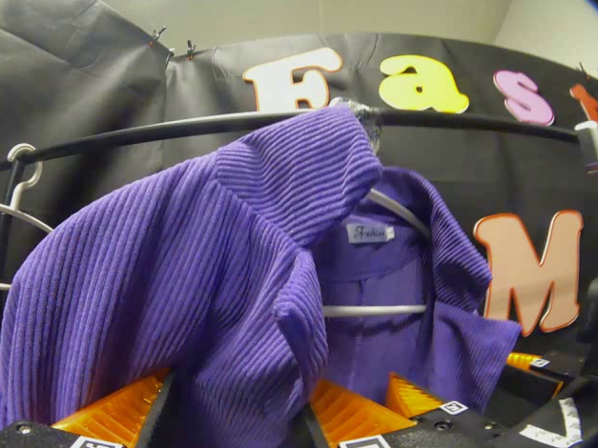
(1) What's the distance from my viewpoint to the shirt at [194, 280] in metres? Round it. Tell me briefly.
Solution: It's roughly 0.11m from the lens.
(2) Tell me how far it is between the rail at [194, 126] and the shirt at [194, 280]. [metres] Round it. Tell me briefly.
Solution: Roughly 0.18m.
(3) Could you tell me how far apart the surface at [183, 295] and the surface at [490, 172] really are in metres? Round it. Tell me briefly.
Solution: Estimated: 0.66m.
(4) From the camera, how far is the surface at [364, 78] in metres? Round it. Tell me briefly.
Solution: Its depth is about 0.68m.
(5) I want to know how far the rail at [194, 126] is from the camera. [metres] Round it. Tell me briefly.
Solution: I'd say 0.23m.
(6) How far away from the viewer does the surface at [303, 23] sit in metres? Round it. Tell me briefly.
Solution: It's about 1.42m away.
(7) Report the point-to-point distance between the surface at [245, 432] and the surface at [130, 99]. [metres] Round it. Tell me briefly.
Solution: Just about 0.76m.
